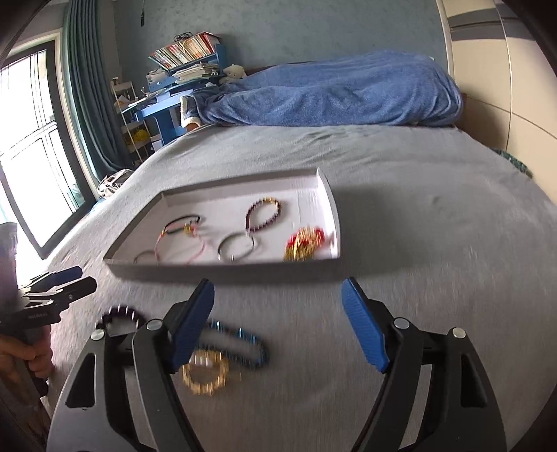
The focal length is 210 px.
Question: Depth estimate for the shallow white tray at 223,269, please.
Answer: Its depth is about 188 mm.

Question: Depth estimate for pixel 332,360, please.
Answer: Its depth is about 134 mm.

Question: Depth estimate for pixel 219,266, please.
Answer: Its depth is about 186 mm.

